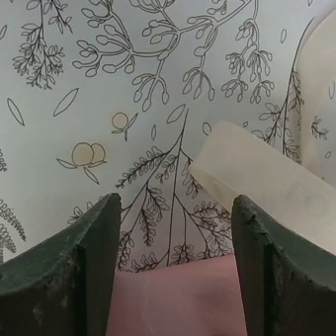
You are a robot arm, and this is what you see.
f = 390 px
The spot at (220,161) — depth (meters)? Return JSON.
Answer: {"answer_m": 0.181}
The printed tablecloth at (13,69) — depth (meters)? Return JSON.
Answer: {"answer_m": 0.141}
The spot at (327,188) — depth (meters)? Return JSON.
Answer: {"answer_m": 0.186}
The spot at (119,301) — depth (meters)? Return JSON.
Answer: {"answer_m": 0.157}
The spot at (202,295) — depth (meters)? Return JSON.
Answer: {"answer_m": 0.164}
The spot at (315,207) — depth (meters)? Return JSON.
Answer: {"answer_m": 0.183}
